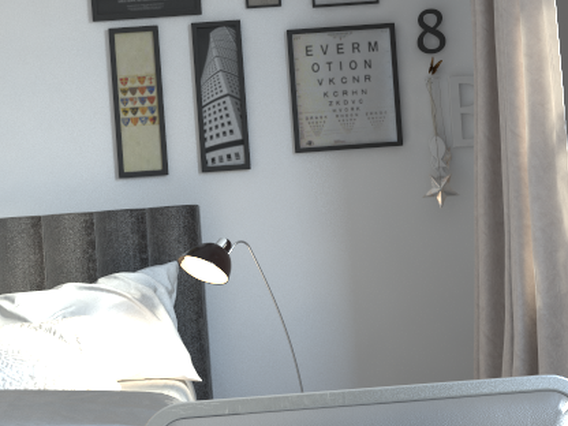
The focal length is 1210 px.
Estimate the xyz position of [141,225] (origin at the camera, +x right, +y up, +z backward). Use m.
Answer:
(-0.46, -0.04, -3.92)

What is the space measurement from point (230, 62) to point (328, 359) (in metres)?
1.06

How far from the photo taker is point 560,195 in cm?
308

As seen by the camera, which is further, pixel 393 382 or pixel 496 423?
pixel 393 382

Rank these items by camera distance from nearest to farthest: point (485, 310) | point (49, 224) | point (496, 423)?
point (496, 423), point (485, 310), point (49, 224)

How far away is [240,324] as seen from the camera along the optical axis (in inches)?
161

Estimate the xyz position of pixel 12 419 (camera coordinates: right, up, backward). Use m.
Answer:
(-0.59, -0.45, -2.65)

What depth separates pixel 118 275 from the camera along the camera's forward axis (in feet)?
12.5

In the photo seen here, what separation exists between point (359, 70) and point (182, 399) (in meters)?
1.35

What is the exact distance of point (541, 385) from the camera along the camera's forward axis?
3.65 feet

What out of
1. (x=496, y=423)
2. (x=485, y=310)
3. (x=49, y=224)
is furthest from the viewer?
(x=49, y=224)

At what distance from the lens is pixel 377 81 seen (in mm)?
4093

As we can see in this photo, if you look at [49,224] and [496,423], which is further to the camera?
[49,224]

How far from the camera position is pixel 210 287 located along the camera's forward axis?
4083 mm

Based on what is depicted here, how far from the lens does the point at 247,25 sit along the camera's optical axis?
4.10 meters

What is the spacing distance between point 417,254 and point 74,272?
1.14 metres

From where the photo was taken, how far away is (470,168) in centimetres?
410

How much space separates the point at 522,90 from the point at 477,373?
3.28 feet

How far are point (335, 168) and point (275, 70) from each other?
389mm

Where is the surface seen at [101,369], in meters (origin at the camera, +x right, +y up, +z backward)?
(-0.50, -0.43, -3.34)

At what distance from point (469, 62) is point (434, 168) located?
0.38 metres

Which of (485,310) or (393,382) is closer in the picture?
(485,310)

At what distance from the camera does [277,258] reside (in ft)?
13.4
